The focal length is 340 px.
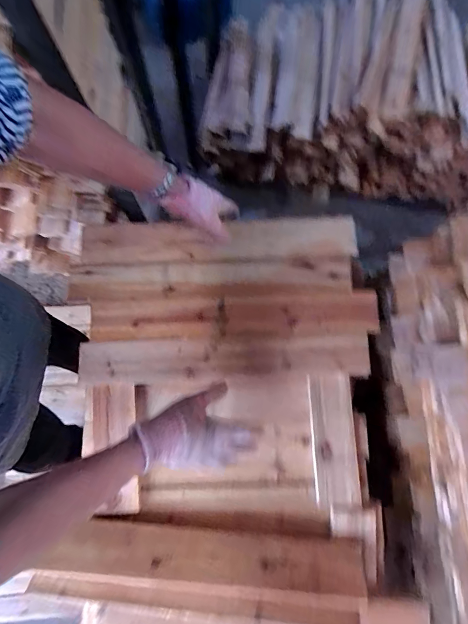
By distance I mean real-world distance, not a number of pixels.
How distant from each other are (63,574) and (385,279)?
0.80 m

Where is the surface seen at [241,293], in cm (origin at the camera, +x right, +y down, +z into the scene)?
(1.4, -3.2, 61.4)

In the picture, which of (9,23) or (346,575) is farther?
(346,575)

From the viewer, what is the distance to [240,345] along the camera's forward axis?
0.60 metres

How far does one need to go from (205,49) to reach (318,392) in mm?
1487

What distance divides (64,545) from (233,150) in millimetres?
1402

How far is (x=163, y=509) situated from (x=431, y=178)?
1493 mm

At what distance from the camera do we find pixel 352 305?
23.95 inches

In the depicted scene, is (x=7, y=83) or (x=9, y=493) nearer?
(x=7, y=83)

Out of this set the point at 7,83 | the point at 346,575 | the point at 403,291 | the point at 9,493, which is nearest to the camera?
the point at 7,83

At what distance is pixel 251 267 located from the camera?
0.62 m

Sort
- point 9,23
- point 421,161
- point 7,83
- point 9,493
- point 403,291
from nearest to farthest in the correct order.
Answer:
point 7,83 → point 9,493 → point 9,23 → point 403,291 → point 421,161

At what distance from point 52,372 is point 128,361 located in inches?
31.26

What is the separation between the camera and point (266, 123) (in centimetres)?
136.5

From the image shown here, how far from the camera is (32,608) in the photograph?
1.11 m

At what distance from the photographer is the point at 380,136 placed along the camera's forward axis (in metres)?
1.28

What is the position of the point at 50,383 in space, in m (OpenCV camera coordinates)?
(-0.647, 0.254, 1.210)

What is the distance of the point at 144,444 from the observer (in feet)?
1.40

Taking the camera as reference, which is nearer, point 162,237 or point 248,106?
point 162,237

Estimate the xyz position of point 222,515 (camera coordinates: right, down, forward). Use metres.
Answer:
(-0.018, 0.340, 0.571)

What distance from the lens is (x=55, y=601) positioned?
1.11 metres

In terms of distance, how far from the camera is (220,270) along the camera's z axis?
62.1 cm

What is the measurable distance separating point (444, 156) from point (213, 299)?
1.20 m
